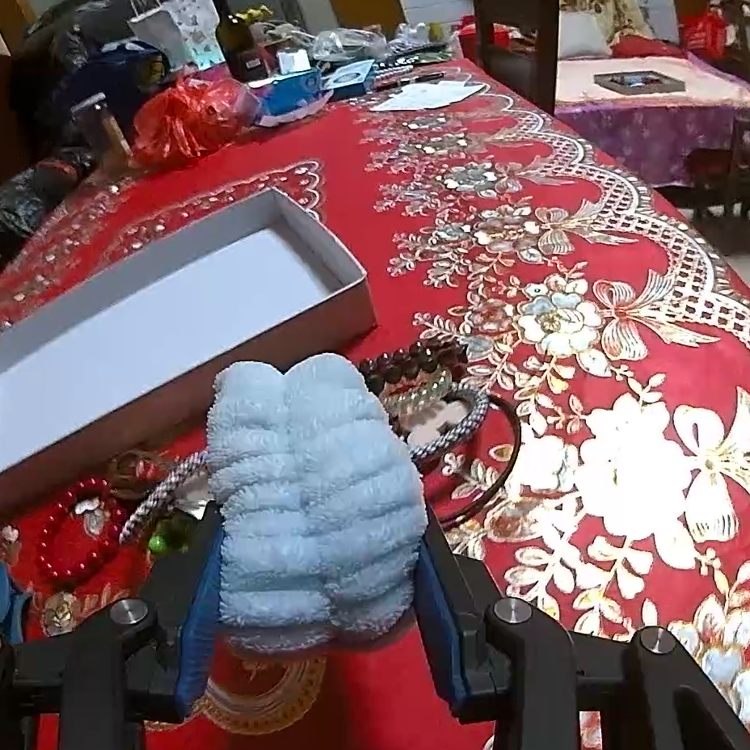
**Question:** Dragging both straight at the camera, does the white cotton wad reach it after the bottle at x=234, y=36?
**Answer:** no

**Question:** After a pan to centre the bottle at x=234, y=36 that goes twice as far as needed, on which side of centre does the bottle at x=234, y=36 end up, left or right?
**Answer:** right

**Question:** With a depth crop keeping only points closer than some threshold, which of the bottle at x=234, y=36 or the white cotton wad could be kept while the other is removed?
**Answer:** the white cotton wad

